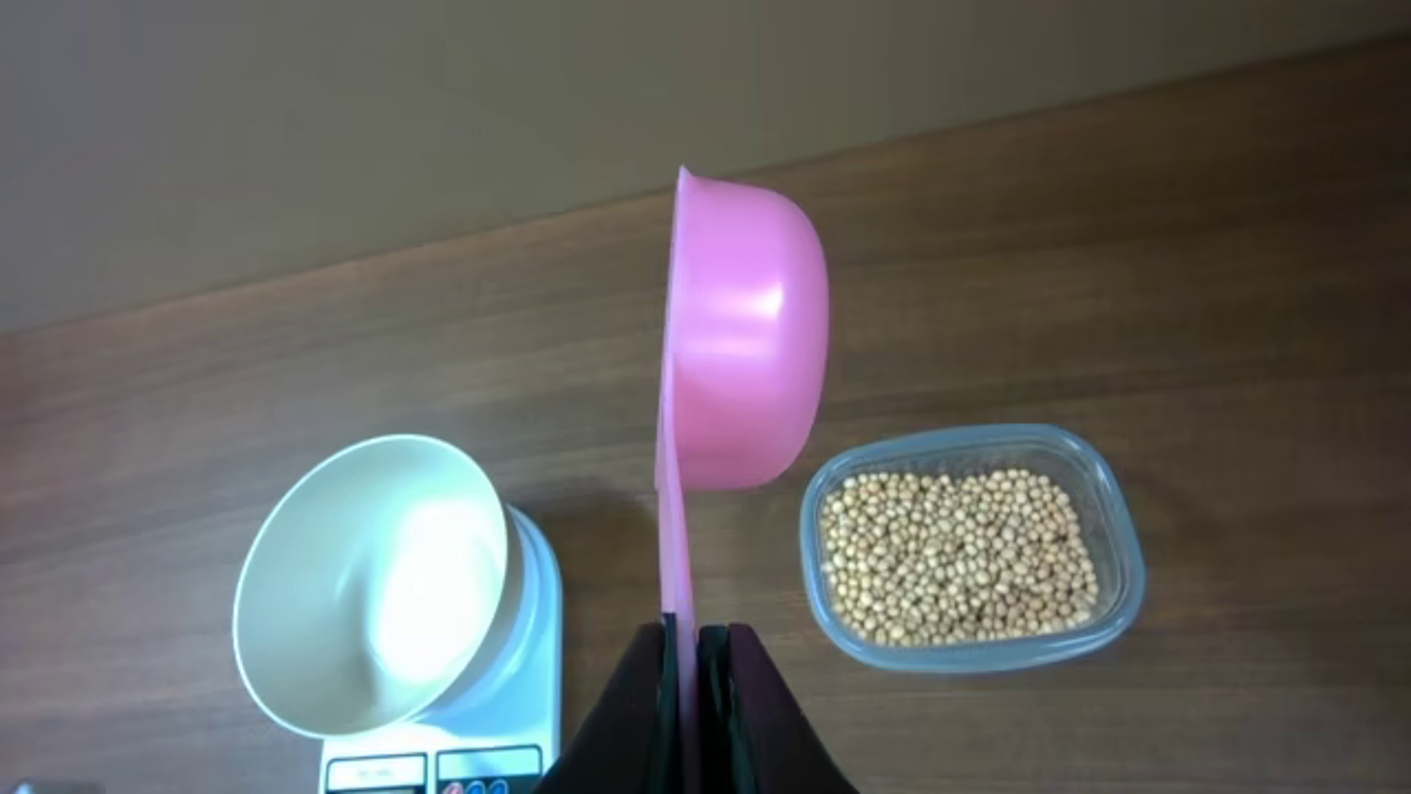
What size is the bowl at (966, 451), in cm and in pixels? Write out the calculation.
Real size ≈ 16.0 cm
Opposite edges: (803, 569), (1133, 532)
Apparent size = sqrt((1133 - 803)^2 + (569 - 532)^2) = 332 px
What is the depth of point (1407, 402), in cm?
40.8
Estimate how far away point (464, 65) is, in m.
0.497
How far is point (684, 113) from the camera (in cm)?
54.8
